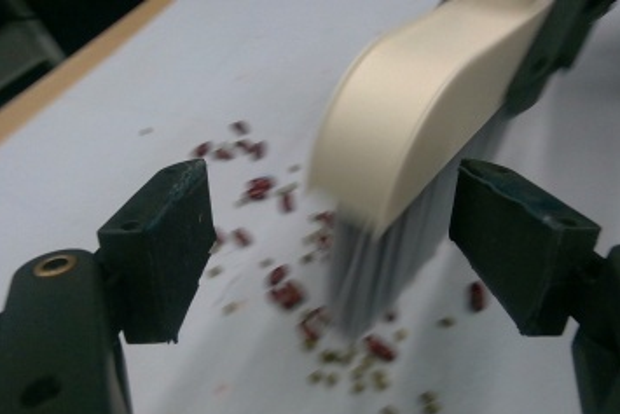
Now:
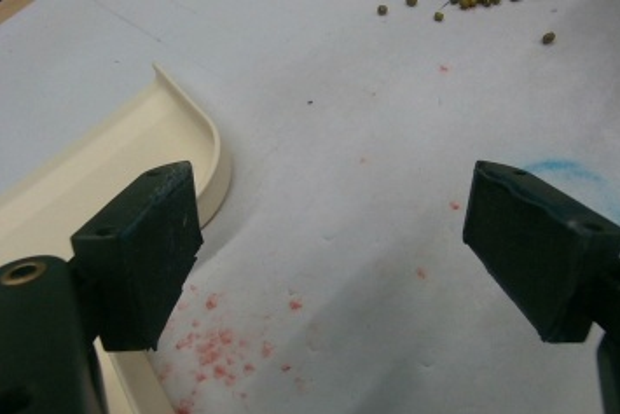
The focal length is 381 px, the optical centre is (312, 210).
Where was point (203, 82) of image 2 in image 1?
out of view
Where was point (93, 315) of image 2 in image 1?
on the gripper
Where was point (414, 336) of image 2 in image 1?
out of view
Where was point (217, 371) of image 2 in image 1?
out of view
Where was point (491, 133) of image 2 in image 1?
out of view
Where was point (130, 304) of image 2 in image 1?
on the gripper
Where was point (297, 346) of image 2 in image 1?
out of view
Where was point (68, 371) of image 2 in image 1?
on the gripper
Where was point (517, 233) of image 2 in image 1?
on the gripper
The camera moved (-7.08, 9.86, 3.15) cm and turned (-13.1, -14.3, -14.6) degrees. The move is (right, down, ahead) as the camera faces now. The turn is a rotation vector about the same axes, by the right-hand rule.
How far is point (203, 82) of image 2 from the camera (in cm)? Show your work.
Match in image 1: out of view, so can't triangulate
Depth by eye ≈ 20.7 cm
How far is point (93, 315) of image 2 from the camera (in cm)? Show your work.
Match in image 1: it moves with the camera, so can't triangulate
Depth by eye ≈ 7.3 cm
